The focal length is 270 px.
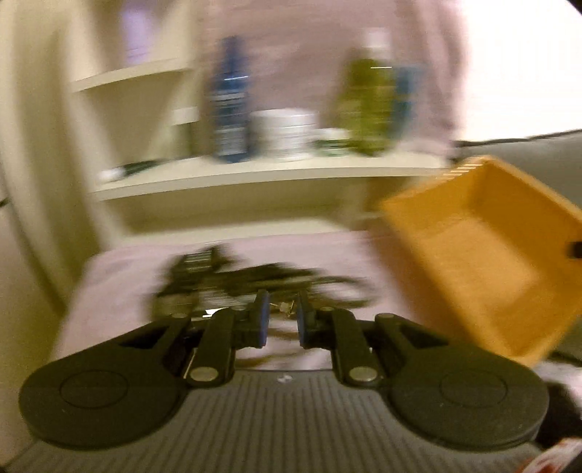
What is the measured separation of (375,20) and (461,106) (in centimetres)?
28.3

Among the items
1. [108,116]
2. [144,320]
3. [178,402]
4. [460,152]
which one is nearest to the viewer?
[178,402]

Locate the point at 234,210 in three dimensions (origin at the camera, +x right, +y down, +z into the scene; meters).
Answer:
(-0.078, -0.034, 0.410)

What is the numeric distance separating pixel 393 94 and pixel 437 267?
264 mm

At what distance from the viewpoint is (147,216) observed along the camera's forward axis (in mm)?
385

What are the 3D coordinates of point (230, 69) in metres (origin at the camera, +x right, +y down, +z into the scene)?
(-0.061, -0.179, 0.256)

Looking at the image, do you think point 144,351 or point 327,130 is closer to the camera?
point 144,351

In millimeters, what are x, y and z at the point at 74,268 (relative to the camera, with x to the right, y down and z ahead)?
(-390, 65, 389)

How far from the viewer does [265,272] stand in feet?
0.86

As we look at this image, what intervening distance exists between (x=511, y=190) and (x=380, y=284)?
0.25 meters

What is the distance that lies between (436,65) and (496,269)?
0.32 meters

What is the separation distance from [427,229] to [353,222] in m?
0.12

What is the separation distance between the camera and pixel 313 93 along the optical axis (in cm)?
32.6

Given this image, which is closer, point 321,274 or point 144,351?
point 144,351

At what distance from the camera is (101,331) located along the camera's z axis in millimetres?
210

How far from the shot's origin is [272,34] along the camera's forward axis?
0.27m

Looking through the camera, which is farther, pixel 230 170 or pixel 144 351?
pixel 230 170

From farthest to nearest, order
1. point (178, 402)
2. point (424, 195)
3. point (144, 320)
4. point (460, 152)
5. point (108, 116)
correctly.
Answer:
point (460, 152) > point (424, 195) > point (108, 116) > point (144, 320) > point (178, 402)

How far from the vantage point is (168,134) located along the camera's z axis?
0.32 m

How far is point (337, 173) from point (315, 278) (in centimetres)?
12.6

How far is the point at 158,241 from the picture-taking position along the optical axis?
34.6 cm

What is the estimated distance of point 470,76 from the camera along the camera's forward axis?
38.7 cm

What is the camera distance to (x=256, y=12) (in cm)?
24.9
